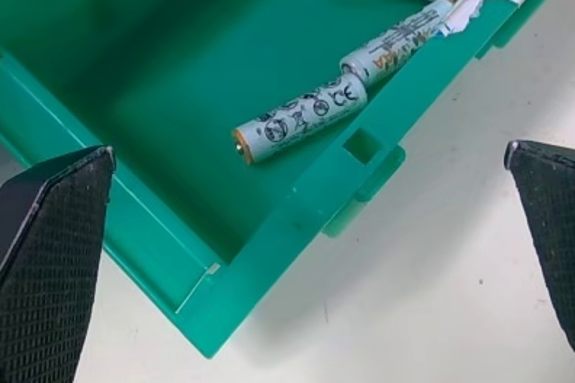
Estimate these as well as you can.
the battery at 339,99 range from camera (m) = 0.209
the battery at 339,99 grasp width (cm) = 1.4
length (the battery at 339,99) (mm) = 53
